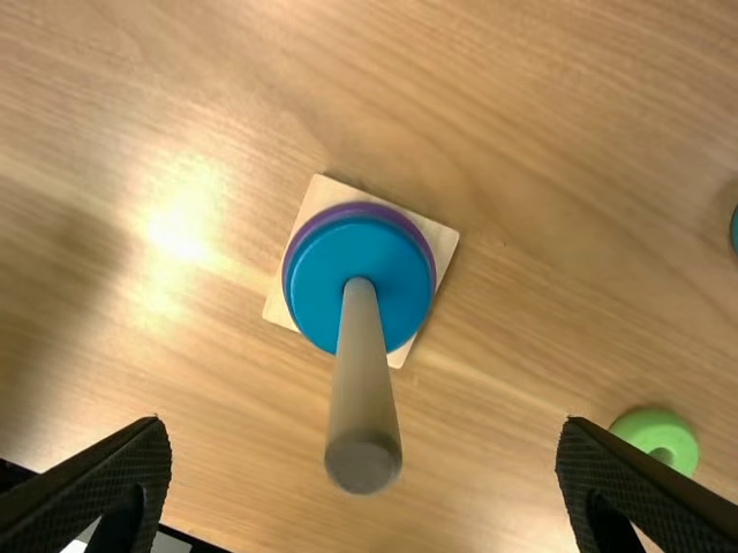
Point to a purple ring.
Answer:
(359,211)

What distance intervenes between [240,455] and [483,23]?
289 mm

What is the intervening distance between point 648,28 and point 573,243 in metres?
0.118

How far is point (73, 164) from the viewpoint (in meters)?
0.245

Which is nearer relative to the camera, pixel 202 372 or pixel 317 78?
pixel 317 78

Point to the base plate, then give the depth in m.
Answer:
(326, 198), 0.232 m

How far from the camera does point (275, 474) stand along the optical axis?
11.34 inches

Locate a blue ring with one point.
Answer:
(398, 278)

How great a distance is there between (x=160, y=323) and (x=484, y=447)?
8.49 inches

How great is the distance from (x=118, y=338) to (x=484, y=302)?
0.722ft

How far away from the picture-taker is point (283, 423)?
0.920 feet

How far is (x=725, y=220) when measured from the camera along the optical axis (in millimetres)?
255

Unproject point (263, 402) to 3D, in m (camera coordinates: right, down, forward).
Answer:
(-0.061, 0.077, 0.277)

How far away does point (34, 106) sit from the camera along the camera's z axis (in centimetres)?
23.8

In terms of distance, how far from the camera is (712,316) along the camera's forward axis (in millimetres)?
267

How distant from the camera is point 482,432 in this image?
0.283 metres

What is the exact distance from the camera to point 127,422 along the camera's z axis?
279mm

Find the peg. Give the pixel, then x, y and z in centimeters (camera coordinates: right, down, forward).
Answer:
(366, 391), at (0.1, 2.4, 9.5)

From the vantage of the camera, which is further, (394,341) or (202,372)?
(202,372)

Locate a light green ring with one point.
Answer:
(662, 423)

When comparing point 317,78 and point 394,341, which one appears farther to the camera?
point 317,78

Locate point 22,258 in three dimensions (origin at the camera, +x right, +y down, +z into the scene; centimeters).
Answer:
(-19.6, -1.2, 25.6)
